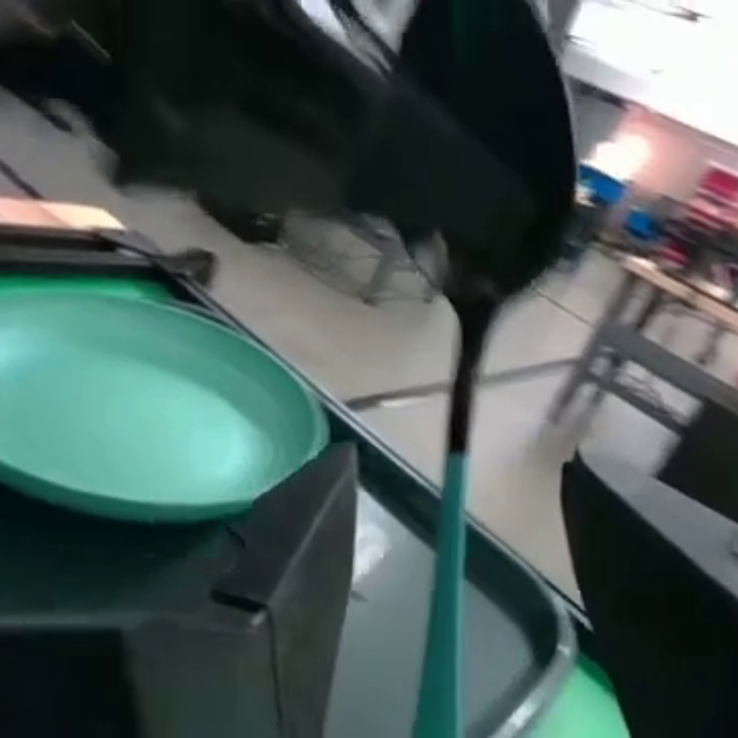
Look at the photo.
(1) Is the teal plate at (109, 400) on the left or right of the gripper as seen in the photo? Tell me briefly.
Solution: I'm going with left.
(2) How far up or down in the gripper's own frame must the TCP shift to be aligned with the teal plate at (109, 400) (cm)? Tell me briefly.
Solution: Move the gripper 12.8 cm down.
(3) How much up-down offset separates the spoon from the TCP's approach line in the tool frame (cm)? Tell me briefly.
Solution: Looks like 6.6 cm up.
